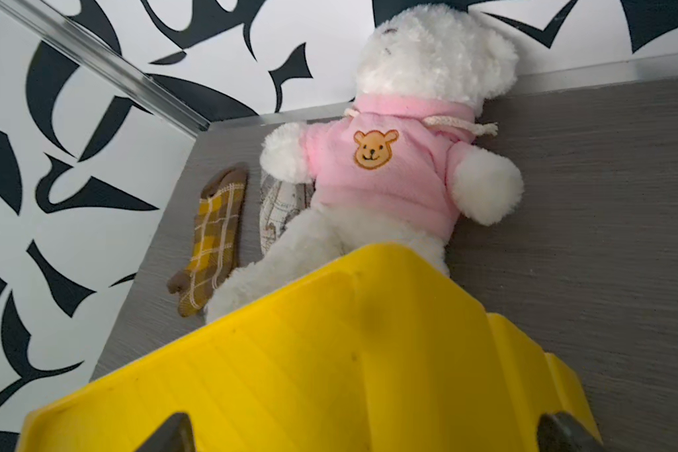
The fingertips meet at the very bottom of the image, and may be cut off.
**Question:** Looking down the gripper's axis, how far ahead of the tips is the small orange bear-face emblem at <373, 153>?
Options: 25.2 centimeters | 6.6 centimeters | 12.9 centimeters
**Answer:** 25.2 centimeters

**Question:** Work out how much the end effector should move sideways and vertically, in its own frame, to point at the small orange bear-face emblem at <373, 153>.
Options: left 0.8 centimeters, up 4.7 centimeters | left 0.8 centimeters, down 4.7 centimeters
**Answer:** left 0.8 centimeters, down 4.7 centimeters

